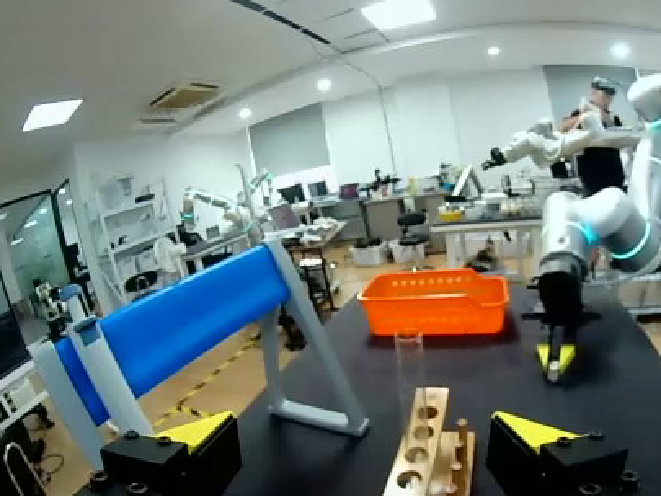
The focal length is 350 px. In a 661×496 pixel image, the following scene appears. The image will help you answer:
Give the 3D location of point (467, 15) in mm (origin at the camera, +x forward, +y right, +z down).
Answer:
(2740, 1293, -2424)

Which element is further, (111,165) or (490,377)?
(111,165)

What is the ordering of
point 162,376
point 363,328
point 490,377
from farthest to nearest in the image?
point 363,328, point 490,377, point 162,376

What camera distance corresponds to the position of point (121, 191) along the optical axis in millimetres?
4082

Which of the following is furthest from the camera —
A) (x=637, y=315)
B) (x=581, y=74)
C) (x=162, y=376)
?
(x=581, y=74)

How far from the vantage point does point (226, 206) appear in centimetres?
288.2

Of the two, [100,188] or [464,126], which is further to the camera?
[464,126]

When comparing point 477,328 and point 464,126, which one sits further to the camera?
point 464,126

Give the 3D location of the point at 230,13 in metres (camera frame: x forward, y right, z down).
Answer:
(2.192, -0.812, -1.860)

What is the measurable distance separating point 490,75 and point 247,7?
3875 millimetres

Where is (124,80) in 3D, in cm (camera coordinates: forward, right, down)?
(266.0, -201.4, -168.2)

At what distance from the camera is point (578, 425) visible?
309mm

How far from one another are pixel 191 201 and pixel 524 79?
482.0 cm

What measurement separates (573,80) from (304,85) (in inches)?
158.62

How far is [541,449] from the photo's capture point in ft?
0.193

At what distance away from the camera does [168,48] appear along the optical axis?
240.3 centimetres

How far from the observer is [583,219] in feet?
1.661

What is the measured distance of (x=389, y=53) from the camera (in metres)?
3.621

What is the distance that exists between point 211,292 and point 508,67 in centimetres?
557.5

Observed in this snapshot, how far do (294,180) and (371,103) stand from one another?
1.921m

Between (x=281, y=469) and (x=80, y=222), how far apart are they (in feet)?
15.774

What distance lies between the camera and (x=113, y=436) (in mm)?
1617

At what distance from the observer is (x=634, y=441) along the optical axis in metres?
0.240
